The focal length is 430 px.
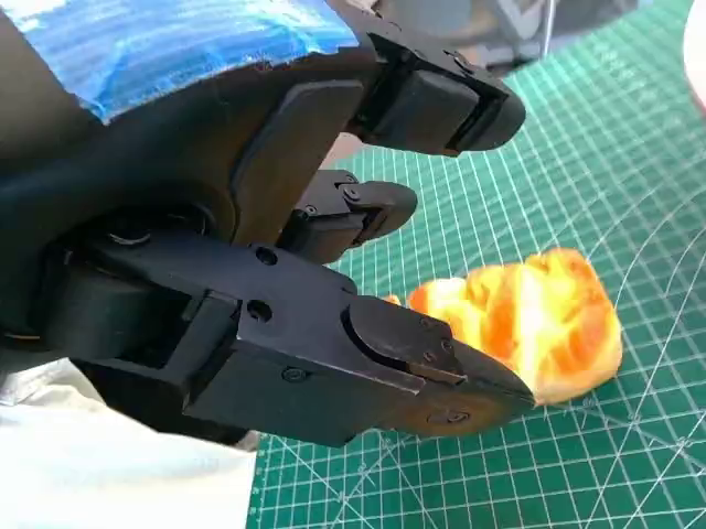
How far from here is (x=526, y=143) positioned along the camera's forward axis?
0.958 feet

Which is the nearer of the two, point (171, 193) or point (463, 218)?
point (171, 193)

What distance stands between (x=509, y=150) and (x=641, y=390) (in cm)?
18.4

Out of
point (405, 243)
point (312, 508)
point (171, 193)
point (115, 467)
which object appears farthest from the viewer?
point (115, 467)

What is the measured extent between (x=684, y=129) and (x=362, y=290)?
0.661 ft

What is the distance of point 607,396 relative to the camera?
17.0 cm

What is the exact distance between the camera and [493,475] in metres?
0.175

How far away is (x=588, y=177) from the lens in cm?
24.5

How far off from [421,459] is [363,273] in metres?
0.133

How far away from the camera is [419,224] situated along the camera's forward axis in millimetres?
298

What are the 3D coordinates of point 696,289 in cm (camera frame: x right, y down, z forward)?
(14.2, 0.9, 17.6)

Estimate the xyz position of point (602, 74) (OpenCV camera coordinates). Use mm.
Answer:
(171, -131, 291)

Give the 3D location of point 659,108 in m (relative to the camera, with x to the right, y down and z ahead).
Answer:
(0.178, -0.092, 0.247)

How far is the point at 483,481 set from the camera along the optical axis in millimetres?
175

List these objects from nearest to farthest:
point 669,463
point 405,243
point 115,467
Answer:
point 669,463
point 405,243
point 115,467

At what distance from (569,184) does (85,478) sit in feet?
1.469

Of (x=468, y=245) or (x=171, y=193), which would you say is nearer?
(x=171, y=193)

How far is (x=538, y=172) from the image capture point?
269 millimetres

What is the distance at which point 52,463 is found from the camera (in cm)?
36.2

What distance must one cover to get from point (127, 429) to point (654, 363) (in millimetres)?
468

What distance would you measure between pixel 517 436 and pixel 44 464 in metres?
0.382

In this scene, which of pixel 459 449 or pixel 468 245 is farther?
pixel 468 245

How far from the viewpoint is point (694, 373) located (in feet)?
0.521
